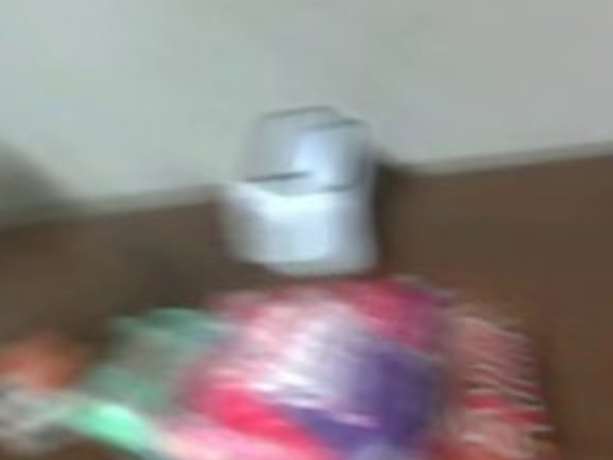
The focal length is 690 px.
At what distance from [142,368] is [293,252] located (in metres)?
0.162

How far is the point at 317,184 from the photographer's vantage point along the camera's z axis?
0.513 metres

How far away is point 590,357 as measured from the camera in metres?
0.380

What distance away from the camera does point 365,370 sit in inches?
12.94

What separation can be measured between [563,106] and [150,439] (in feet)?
1.346

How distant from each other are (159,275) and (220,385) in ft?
0.881

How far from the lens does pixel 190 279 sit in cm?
57.2

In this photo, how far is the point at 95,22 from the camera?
661mm

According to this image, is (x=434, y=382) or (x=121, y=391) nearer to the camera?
(x=434, y=382)

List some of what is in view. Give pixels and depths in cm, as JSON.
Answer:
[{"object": "white barcode scanner", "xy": [300, 188], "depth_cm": 51.3}]

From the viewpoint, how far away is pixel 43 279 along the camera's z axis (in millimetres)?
650

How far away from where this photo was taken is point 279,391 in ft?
1.074

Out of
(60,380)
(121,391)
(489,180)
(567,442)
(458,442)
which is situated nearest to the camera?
(458,442)

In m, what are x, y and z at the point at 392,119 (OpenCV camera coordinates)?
(0.076, -0.099, 0.615)

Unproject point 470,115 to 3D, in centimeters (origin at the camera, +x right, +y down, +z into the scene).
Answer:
(13.9, -9.8, 59.1)

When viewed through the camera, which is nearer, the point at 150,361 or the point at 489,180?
the point at 150,361

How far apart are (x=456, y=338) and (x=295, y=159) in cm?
22.6

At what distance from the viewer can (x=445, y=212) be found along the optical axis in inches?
22.13
